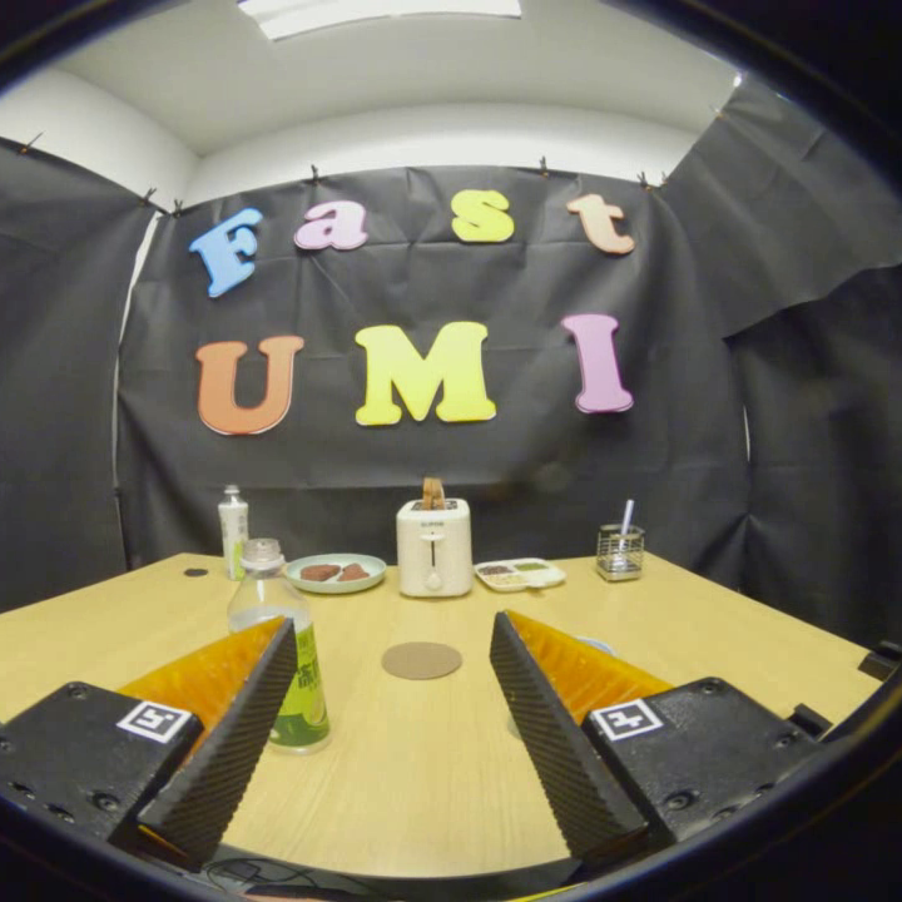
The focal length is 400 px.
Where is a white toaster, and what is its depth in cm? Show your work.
Position in the image: (434, 530)
Opposite edges: (397, 549), (471, 547)
Size in pixels = √((471 − 397)² + (549 − 547)²) = 74 px
True size ≈ 12.1 cm
Depth = focal length × true size / size in pixels = 400 × 12.1 / 74 = 65.4 cm
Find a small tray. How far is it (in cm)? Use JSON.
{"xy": [513, 574], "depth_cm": 68.8}
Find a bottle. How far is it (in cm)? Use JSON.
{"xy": [267, 599], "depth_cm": 23.5}
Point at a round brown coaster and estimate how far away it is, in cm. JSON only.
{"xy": [417, 659], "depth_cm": 41.2}
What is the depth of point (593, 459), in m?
0.914
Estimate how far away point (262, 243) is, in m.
1.046
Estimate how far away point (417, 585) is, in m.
0.635
